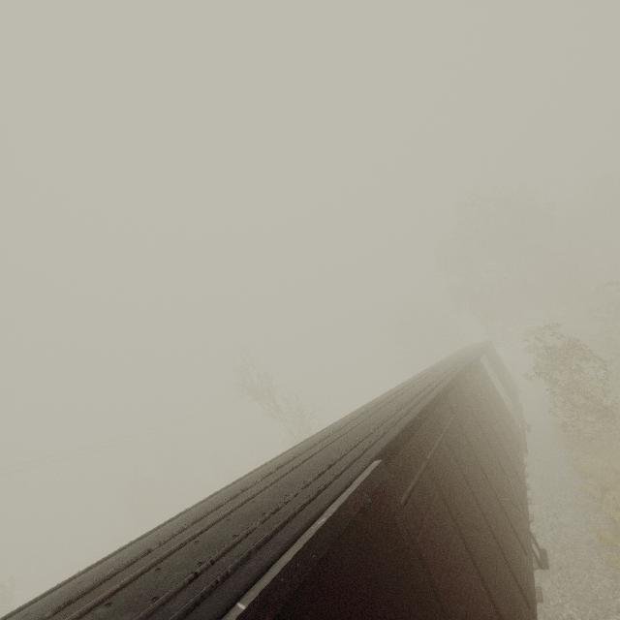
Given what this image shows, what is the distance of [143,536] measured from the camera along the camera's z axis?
3.33 m

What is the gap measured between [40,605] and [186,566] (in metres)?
1.20

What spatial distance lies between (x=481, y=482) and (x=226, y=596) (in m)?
6.08

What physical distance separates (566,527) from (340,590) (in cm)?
1021

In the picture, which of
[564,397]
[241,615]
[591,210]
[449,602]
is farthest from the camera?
[591,210]

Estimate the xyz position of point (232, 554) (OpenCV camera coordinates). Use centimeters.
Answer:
(-56, 177, 224)

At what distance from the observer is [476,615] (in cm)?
369

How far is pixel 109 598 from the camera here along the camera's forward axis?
81.8 inches

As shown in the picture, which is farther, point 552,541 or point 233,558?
point 552,541

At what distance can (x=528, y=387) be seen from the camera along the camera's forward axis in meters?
26.4

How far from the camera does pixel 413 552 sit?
333cm

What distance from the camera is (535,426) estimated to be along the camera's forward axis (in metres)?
17.0

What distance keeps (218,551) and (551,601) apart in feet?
27.7

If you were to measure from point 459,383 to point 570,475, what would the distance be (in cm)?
688

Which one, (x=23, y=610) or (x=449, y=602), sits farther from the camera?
(x=449, y=602)

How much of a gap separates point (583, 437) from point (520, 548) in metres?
10.2

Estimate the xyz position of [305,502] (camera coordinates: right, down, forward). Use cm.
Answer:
(-4, 171, 275)

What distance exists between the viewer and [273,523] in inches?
101

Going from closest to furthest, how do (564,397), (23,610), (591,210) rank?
(23,610) → (564,397) → (591,210)

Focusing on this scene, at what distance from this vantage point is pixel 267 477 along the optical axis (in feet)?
12.6

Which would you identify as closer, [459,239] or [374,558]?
[374,558]
